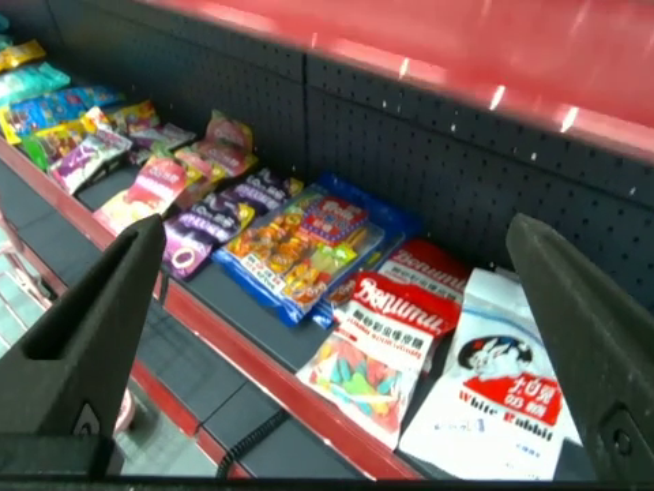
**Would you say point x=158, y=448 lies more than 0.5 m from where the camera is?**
yes

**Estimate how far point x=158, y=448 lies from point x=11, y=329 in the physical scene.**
about 0.518 m

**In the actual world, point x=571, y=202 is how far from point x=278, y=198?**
about 0.400 m

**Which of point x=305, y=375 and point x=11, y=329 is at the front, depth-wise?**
point x=305, y=375

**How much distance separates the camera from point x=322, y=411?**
about 0.484 m

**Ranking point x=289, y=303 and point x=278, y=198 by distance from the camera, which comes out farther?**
point x=278, y=198

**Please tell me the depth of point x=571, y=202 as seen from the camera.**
about 0.509 m

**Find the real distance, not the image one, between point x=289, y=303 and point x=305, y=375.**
about 0.089 m

